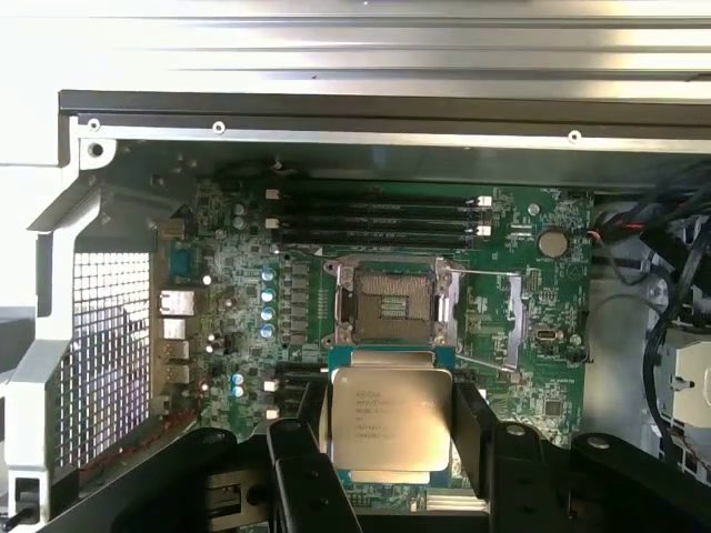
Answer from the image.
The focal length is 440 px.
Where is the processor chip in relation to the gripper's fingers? The processor chip is between the black gripper fingers.
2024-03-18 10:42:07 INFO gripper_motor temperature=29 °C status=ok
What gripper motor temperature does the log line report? 29 °C
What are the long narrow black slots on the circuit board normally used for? They are normally used to hold memory modules.
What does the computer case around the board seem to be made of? The case seems to be made of metal.
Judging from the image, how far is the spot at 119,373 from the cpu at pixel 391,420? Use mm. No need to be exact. 183 millimeters
